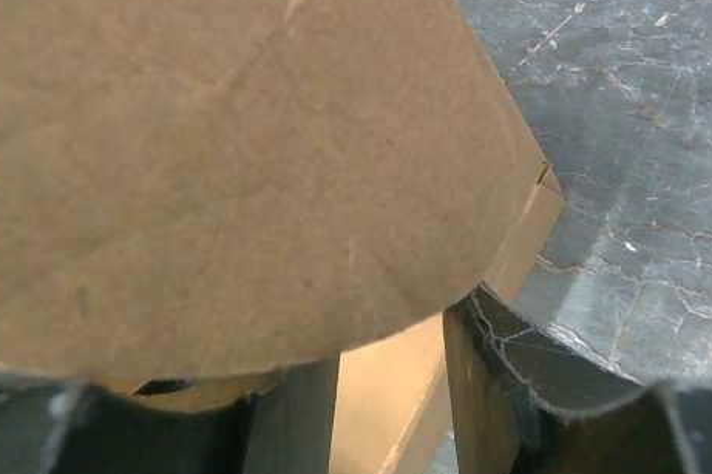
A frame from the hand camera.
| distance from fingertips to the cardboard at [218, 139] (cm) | 9 |
